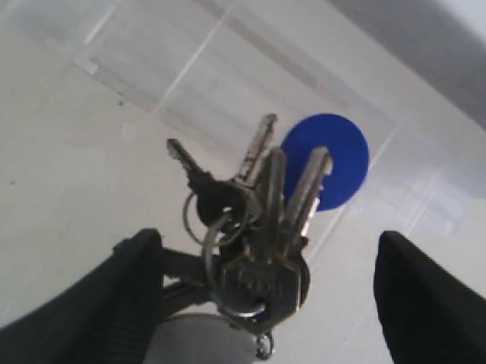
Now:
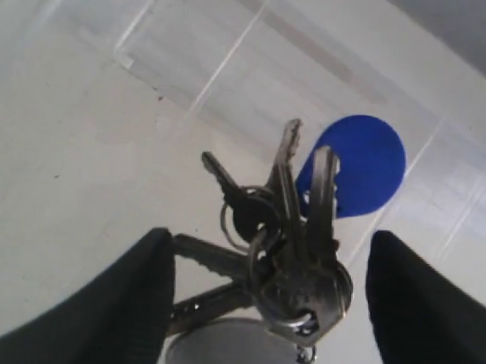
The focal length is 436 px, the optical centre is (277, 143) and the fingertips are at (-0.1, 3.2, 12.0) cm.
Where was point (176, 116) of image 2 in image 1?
[140, 120]
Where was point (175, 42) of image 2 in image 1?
[139, 47]
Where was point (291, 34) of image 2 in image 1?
[255, 40]
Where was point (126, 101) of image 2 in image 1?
[89, 106]
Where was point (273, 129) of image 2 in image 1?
[243, 134]
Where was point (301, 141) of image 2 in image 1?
[274, 136]
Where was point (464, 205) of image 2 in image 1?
[419, 203]
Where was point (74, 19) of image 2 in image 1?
[34, 22]
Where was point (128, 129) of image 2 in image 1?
[91, 134]
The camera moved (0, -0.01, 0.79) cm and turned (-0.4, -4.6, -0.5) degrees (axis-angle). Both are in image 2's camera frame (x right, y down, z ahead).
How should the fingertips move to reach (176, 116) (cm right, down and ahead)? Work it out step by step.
In image 1: (140, 120)
Lens distortion: small
Corrected for the turn = (140, 120) rotated by (0.4, 4.6, 0.5) degrees = (178, 116)
Shift in x = 178 - 176 = 2 px, too small to triangulate
Estimated depth: about 27.2 cm
Right of the camera = (x - centre x) * depth / focal length = (176 - 277) * 27.2 / 436 = -6.3 cm
Down from the camera = (y - centre y) * depth / focal length = (116 - 143) * 27.2 / 436 = -1.7 cm
Offset = (right, down, depth) - fingertips = (-6.3, -1.7, 27.2) - (-0.1, 3.2, 12.0) = (-6.2, -4.9, 15.2) cm
Would the fingertips close on that exact spot? no
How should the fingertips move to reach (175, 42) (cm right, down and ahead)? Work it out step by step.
In image 1: (139, 47)
Lens distortion: small
Corrected for the turn = (139, 47) rotated by (0.4, 4.6, 0.5) degrees = (177, 45)
Shift in y = 45 - 42 = 3 px, too small to triangulate
Estimated depth: about 27.4 cm
Right of the camera = (x - centre x) * depth / focal length = (175 - 277) * 27.4 / 436 = -6.4 cm
Down from the camera = (y - centre y) * depth / focal length = (42 - 143) * 27.4 / 436 = -6.3 cm
Offset = (right, down, depth) - fingertips = (-6.4, -6.3, 27.4) - (-0.1, 3.2, 12.0) = (-6.3, -9.5, 15.4) cm
Would the fingertips close on that exact spot? no
